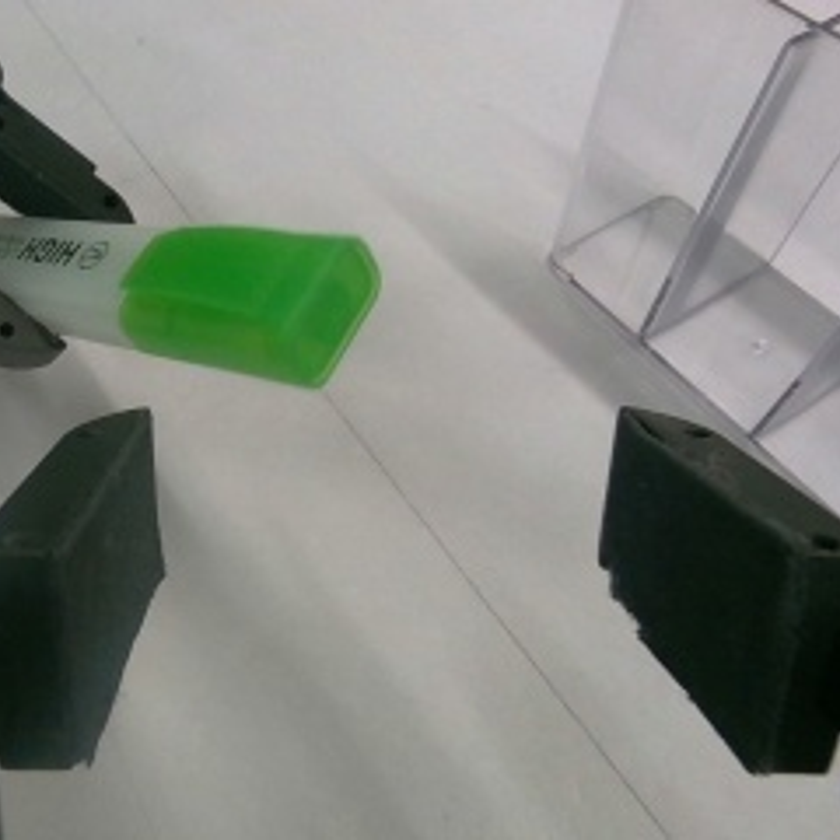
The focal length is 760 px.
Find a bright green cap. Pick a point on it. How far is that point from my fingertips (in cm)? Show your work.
Where the fingertips would meet: at (374, 463), depth ≈ 11.2 cm
Bright green cap: at (253, 306), depth ≈ 11.8 cm
Ahead = object depth − fingertip depth = 11.8 − 11.2 = 0.6 cm
Right of the fingertips ≈ -1.8 cm
Down from the fingertips ≈ -2.4 cm
Distance = √(ahead² + right² + down²) = √(0.6² + (-1.8)² + (-2.4)²) = 3.1 cm
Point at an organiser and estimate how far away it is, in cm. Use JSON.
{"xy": [838, 246], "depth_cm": 15.8}
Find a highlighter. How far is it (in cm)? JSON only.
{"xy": [176, 288], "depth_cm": 12.6}
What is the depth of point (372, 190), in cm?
27.1
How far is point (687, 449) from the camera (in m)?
0.087
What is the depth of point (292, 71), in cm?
31.0
